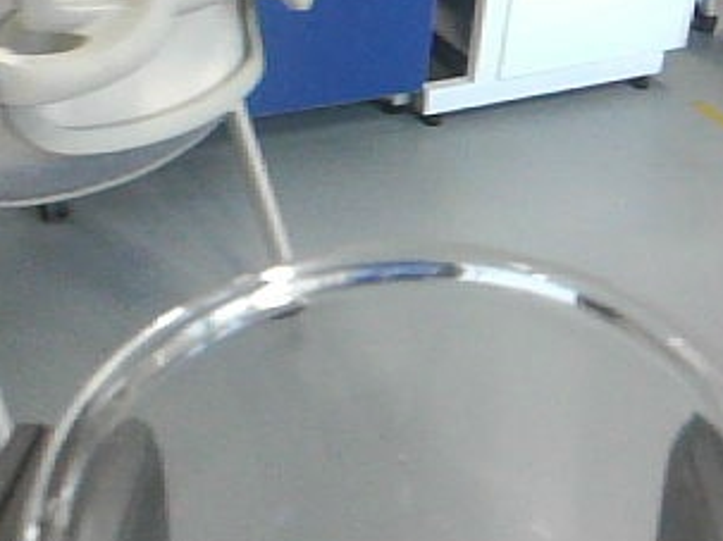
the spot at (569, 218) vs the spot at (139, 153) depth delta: 0.72 m
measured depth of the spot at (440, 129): 2.40 m
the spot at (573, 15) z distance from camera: 2.42 m
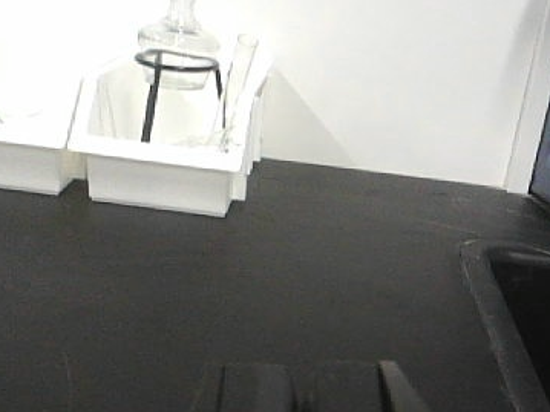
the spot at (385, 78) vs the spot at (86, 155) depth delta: 0.20 m
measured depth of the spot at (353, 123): 0.92 m
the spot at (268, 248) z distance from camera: 0.67 m
